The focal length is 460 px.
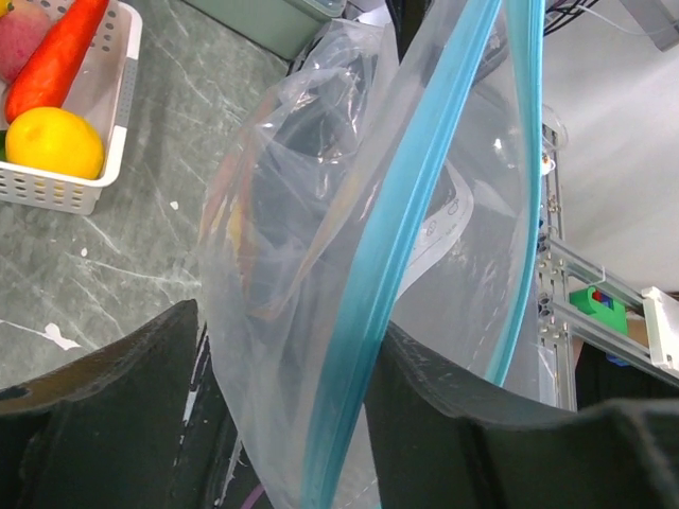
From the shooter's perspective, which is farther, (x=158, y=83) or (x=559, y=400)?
(x=559, y=400)

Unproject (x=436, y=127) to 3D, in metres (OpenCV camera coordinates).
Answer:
(0.025, -0.034, 0.125)

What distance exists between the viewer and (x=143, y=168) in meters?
0.478

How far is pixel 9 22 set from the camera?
380 mm

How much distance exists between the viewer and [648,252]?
127.1 centimetres

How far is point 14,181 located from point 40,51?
0.426 feet

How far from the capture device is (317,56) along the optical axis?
19.92 inches

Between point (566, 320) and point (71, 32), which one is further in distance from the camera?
point (566, 320)

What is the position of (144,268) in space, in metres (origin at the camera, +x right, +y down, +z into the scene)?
(-0.195, 0.014, 0.442)

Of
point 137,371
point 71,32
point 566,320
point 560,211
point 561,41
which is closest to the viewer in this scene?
point 137,371

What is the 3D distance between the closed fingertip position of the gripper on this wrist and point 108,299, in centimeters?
33.3

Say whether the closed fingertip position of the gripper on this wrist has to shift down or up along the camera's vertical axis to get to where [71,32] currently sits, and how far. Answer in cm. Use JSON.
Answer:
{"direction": "up", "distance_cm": 22.3}

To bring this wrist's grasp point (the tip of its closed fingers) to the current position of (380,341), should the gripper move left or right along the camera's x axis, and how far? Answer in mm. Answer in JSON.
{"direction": "right", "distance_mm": 31}

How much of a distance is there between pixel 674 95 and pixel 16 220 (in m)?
1.112

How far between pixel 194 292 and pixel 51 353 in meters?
0.142

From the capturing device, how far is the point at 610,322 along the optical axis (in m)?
0.880

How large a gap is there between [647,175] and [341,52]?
94.9cm

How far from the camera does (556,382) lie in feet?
2.403

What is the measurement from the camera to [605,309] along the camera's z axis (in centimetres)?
88.2

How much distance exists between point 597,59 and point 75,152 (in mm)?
911

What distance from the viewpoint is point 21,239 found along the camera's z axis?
15.30 inches

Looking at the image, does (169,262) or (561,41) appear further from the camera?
(561,41)

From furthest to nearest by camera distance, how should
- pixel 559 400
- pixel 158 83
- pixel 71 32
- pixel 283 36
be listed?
pixel 559 400, pixel 283 36, pixel 158 83, pixel 71 32

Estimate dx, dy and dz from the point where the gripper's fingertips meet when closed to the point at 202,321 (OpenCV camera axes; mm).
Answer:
(-120, 50, 308)

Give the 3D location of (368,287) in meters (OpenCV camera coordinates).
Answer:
(0.007, 0.009, 0.122)

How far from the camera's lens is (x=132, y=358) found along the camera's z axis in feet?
0.298

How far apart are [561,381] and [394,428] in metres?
0.743
